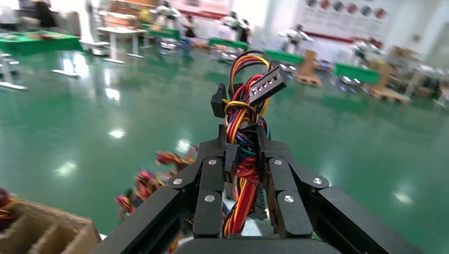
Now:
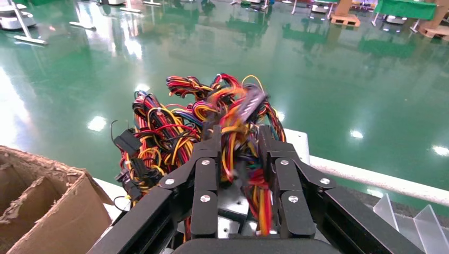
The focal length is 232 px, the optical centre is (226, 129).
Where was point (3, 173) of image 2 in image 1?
[22, 222]
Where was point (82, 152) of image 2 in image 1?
[57, 199]
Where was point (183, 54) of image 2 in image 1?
[163, 104]
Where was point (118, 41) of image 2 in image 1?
[99, 88]
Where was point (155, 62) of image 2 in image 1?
[135, 111]
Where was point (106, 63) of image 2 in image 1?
[85, 109]
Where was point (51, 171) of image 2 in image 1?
[63, 220]
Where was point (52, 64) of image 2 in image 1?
[31, 110]
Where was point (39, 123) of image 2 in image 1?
[12, 170]
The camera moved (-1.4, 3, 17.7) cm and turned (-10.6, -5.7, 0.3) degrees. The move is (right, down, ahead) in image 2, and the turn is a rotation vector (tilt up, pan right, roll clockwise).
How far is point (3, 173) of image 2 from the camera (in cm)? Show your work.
In image 1: (22, 222)
Lens distortion: small
Corrected for the turn = (22, 222) rotated by (10.6, 5.7, -0.3) degrees = (69, 171)
Disparity in x = 69 - 3 = 66 px
Pixels from centre = 69 - 226 = -157 px
Depth = (focal length * move right - pixels from centre * move ahead) / disparity = (232 * (-1.4) - (-157) * 17.7) / 66 = (-324.8 - (-2778.9)) / 66 = 2454.1 / 66 = 37.2 cm
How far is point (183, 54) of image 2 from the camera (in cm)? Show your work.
In image 1: (163, 104)
Lens distortion: small
Corrected for the turn = (163, 104) rotated by (10.6, 5.7, -0.3) degrees = (185, 60)
Disparity in y = 60 - 54 = 6 px, too small to triangulate
Estimated depth ≈ 294.6 cm
